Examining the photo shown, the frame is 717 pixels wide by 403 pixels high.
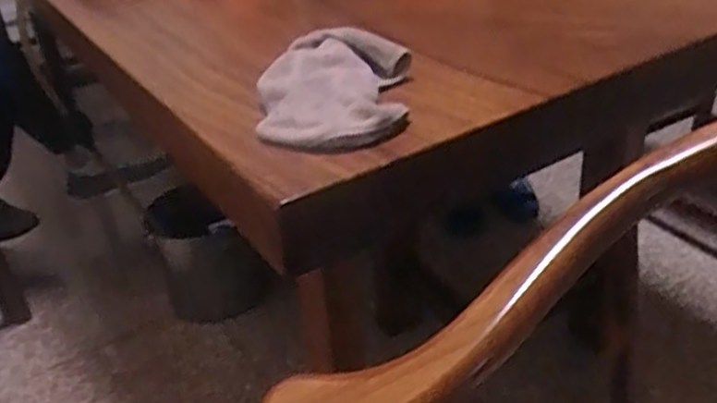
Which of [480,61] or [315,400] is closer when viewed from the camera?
[315,400]

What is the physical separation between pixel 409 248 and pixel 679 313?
660 mm

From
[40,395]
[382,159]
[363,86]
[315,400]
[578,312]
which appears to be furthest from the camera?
[40,395]

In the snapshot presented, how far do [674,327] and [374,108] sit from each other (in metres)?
1.174

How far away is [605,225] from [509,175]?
698mm

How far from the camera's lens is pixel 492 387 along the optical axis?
1385mm

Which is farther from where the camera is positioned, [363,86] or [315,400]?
[363,86]

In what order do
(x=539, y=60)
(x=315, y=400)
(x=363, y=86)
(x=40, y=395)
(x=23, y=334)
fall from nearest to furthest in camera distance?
(x=315, y=400) < (x=363, y=86) < (x=539, y=60) < (x=40, y=395) < (x=23, y=334)

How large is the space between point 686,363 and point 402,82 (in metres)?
1.054

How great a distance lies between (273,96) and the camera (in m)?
0.582

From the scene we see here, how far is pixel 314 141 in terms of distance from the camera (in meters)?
0.531

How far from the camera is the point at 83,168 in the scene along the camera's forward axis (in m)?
2.032

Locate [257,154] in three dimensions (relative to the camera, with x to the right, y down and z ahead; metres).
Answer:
(-0.082, -0.038, 0.565)

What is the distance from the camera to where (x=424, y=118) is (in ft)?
1.801

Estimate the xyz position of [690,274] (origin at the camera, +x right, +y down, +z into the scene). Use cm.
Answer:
(77.1, 17.0, 162.5)

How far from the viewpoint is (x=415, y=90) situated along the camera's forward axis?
24.11 inches

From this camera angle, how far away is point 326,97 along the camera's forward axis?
558 millimetres

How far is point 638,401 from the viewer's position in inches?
49.96

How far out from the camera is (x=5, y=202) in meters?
2.167

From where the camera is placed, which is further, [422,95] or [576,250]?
[422,95]

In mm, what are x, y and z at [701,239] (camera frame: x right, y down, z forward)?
(843, 94, 1719)

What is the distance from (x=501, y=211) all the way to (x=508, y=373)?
36.9cm

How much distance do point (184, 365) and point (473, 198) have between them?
32.68 inches
